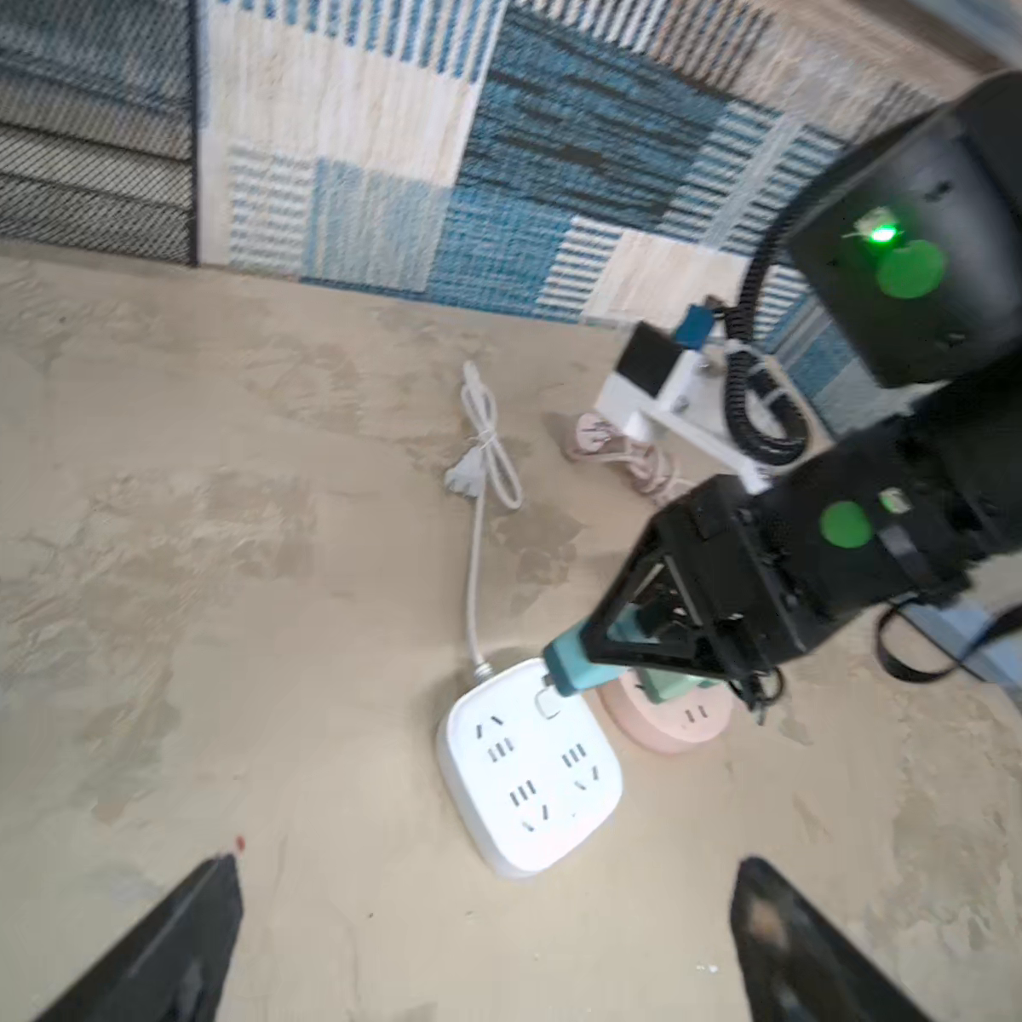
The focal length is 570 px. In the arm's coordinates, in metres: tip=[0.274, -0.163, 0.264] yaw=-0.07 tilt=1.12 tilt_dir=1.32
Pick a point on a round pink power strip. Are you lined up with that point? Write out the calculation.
Round pink power strip: at (669, 726)
Going straight down, the gripper lands at: (305, 903)
Gap right in the image ≈ 0.222 m
Gap up in the image ≈ 0.093 m
Image right, in the arm's axes = (cos(yaw), sin(yaw)) = (cos(-0.07), sin(-0.07)) = (0.998, -0.070)
Image up, in the arm's axes = (-sin(yaw), cos(yaw)) = (0.070, 0.998)
Move = gap right × image right + gap up × image up = 0.222 × (0.998, -0.070) + 0.093 × (0.070, 0.998) = (0.228, 0.077) m
New position = tip + move = (0.274, -0.163) + (0.228, 0.077) = (0.502, -0.086) m
Length of the move = √(0.228² + 0.077²) = 0.241 m
Lined up (within 0.02 m)? 0.241 ≥ 0.02, so no
